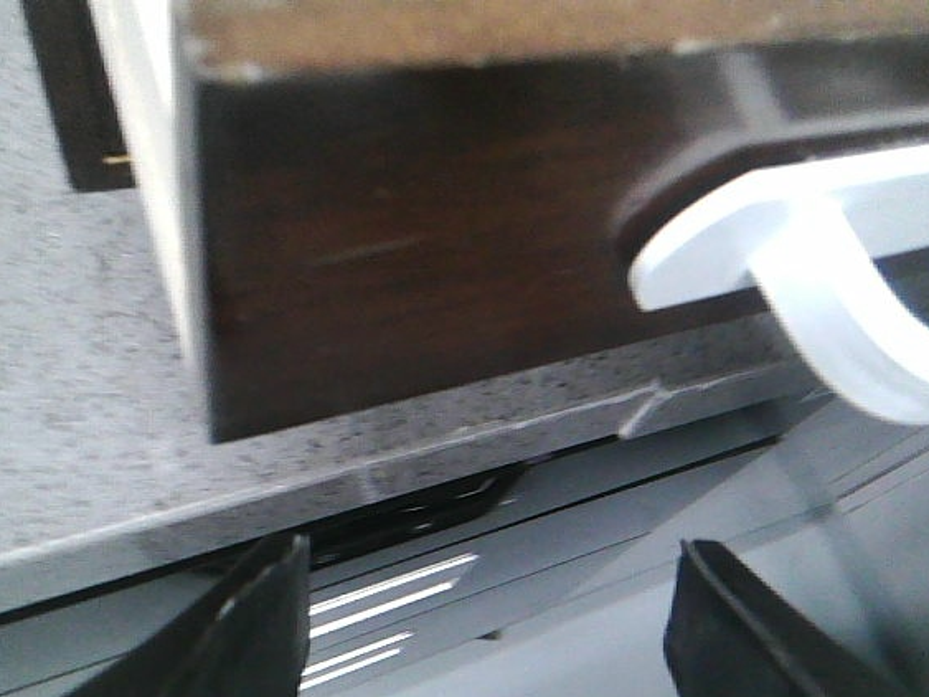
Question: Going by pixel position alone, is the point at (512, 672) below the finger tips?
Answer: Yes.

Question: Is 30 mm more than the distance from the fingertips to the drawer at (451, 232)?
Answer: No.

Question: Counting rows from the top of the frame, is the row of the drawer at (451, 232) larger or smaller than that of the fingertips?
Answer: Smaller.

